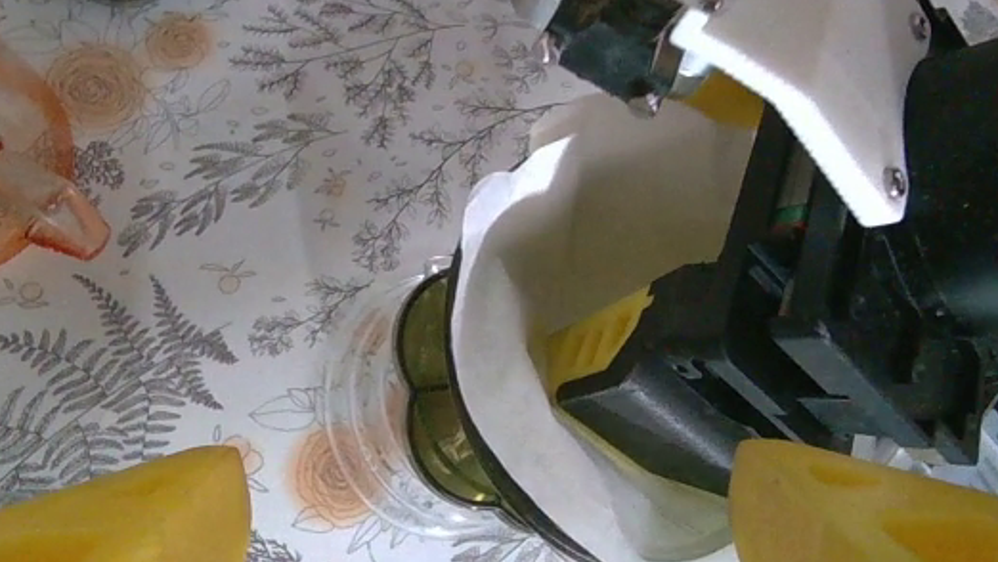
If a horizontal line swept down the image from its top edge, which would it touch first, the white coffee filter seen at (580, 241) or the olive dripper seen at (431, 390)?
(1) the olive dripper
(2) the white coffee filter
(2) the white coffee filter
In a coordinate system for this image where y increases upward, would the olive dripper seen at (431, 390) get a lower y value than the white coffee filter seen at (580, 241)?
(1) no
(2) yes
(2) yes
